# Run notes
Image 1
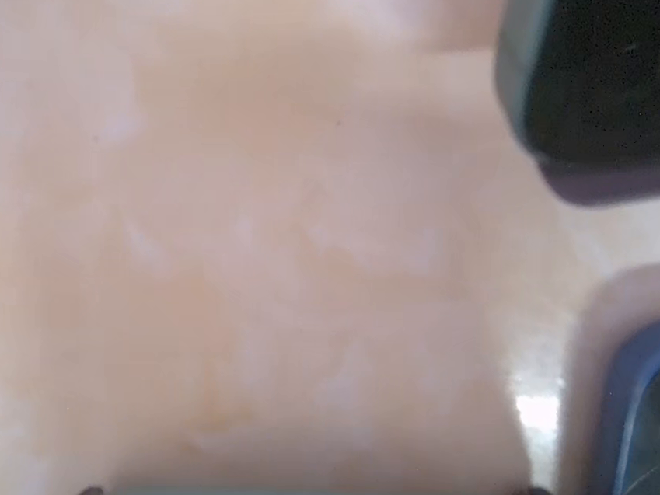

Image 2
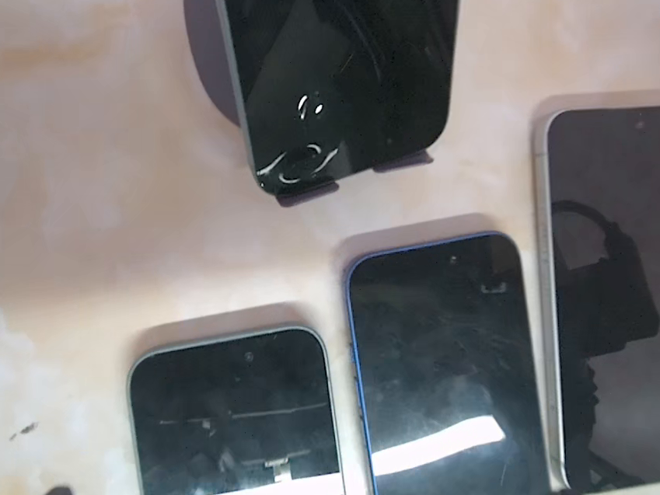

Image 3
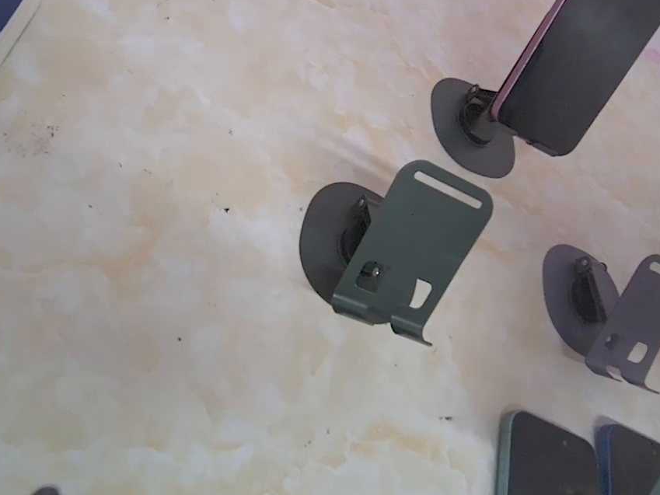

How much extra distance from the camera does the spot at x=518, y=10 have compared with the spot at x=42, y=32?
~243mm
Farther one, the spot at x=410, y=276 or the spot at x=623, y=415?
the spot at x=623, y=415
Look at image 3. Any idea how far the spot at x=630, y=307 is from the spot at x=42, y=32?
~391mm
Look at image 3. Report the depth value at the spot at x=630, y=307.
~354mm
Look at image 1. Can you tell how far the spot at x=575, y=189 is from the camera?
~85mm
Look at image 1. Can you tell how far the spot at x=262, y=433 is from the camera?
~94mm
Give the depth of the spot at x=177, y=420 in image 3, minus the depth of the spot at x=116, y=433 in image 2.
53mm
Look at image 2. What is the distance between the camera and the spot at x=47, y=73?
~178mm
